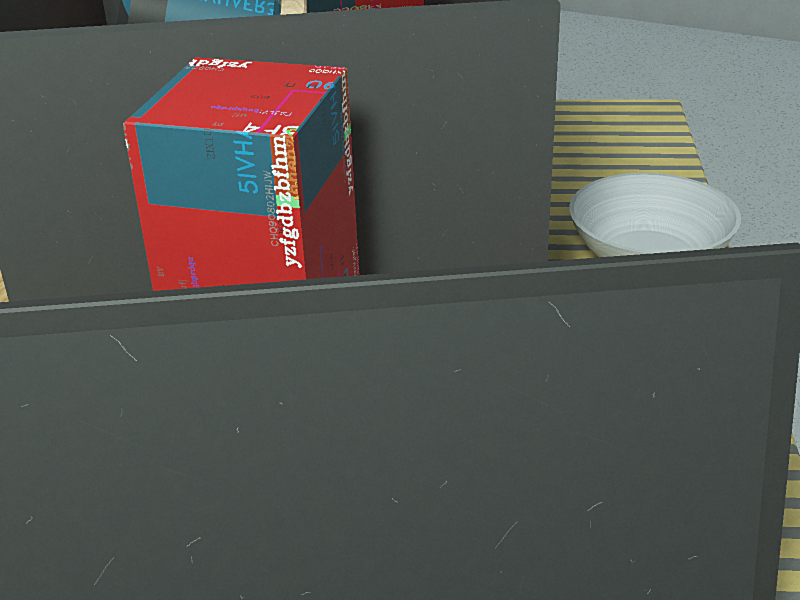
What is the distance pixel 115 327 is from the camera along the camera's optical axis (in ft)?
1.14

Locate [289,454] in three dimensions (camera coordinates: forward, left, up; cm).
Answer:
(36.8, 3.7, -5.2)

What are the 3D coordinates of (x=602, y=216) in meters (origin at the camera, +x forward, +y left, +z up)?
(0.781, -0.143, 0.059)

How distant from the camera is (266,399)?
1.181 ft

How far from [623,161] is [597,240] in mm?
194

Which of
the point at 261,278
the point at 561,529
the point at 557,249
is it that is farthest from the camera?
the point at 557,249

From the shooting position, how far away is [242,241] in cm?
47.7

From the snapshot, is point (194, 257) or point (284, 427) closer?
point (284, 427)

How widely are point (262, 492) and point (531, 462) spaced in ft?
0.30

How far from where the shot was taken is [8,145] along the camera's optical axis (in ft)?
1.82

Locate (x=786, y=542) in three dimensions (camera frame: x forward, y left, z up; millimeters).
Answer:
(538, -189, -118)

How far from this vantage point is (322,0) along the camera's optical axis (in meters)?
0.76

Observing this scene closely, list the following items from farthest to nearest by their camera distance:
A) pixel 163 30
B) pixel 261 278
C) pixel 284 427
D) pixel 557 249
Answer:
pixel 557 249
pixel 163 30
pixel 261 278
pixel 284 427

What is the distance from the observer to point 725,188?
2.74 metres

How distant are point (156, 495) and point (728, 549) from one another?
0.20 meters

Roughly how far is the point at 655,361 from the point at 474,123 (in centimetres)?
24.1

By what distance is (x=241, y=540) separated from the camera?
0.38 meters

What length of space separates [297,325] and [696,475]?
0.15 metres

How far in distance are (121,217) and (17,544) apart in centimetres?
24.7

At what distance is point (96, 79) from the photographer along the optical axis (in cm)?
54.1

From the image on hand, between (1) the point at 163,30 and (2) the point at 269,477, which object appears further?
(1) the point at 163,30

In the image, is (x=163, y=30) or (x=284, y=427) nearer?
(x=284, y=427)

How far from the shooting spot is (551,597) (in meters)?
0.40
